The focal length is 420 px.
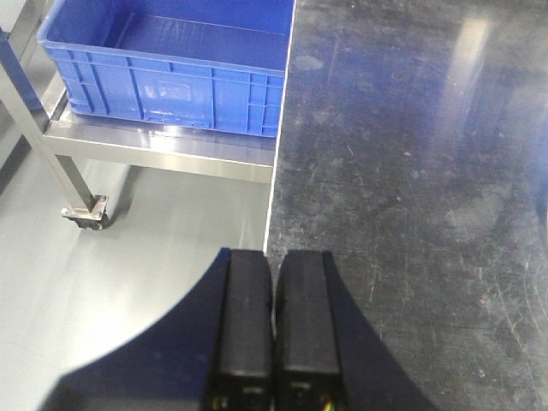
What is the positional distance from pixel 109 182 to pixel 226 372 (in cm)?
128.1

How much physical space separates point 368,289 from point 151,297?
940mm

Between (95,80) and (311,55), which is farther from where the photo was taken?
(95,80)

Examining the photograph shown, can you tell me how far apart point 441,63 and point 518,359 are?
0.24 metres

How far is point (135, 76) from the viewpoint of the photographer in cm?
73.4

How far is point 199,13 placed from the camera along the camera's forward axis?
3.285 ft

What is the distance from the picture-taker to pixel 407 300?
9.78 inches

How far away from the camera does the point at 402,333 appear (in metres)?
0.24

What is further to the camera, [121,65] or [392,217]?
[121,65]

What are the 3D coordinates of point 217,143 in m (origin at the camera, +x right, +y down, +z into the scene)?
(-0.089, -0.084, 0.823)

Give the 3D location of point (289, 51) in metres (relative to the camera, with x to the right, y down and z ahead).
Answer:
(0.022, -0.115, 0.364)

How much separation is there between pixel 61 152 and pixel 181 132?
235 millimetres

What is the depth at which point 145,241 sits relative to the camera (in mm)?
1181

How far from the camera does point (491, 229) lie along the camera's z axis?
0.916ft

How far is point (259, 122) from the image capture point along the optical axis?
80.9 cm

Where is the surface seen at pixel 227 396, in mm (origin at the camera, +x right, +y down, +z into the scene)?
(-7, 40, 81)

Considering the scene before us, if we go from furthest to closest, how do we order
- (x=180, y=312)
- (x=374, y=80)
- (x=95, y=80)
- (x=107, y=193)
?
(x=107, y=193)
(x=95, y=80)
(x=374, y=80)
(x=180, y=312)

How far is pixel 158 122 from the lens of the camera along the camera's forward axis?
83.6 cm

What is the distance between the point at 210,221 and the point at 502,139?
3.196ft

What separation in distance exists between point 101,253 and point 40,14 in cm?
78.6

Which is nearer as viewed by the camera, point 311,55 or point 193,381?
point 193,381

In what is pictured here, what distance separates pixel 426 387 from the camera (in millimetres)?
223

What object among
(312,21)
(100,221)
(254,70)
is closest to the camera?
(312,21)
